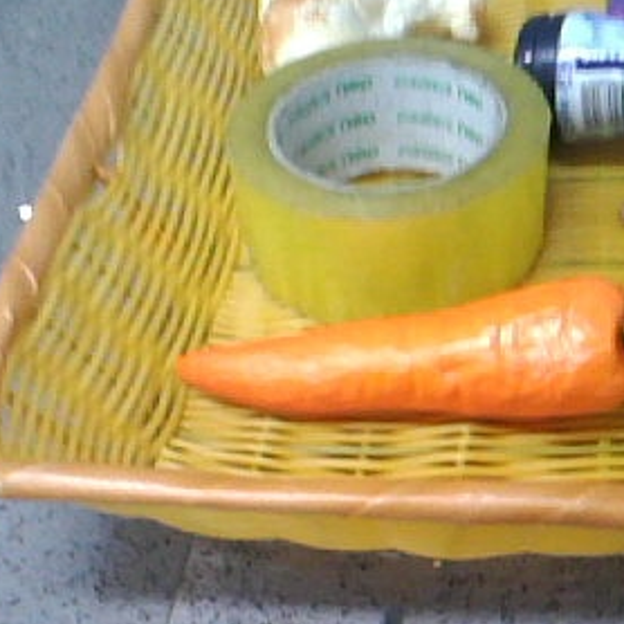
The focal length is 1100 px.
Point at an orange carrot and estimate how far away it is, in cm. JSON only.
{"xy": [533, 351], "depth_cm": 31.7}
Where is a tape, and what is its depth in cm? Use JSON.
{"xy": [389, 158], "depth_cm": 43.1}
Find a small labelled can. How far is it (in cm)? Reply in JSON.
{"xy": [613, 75], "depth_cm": 39.9}
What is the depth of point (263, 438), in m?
0.346
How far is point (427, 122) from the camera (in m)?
0.415
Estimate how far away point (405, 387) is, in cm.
33.0
